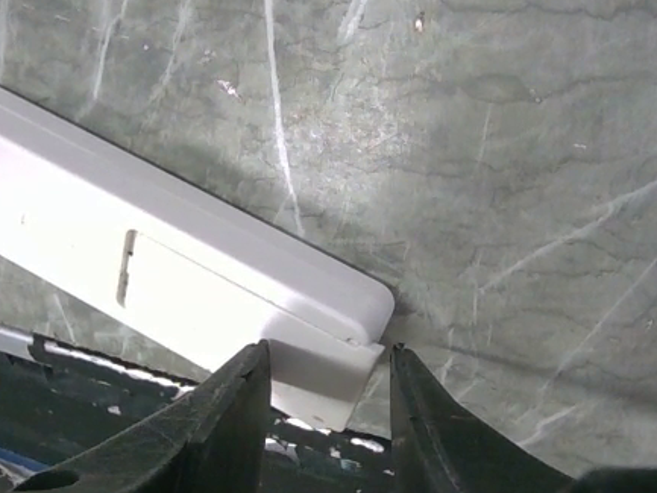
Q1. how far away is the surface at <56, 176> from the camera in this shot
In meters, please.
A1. 0.153 m.

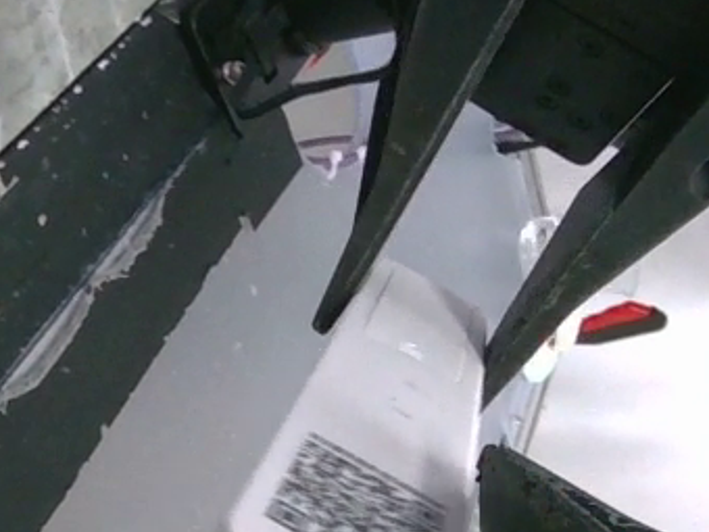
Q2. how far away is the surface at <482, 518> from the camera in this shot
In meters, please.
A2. 0.143 m.

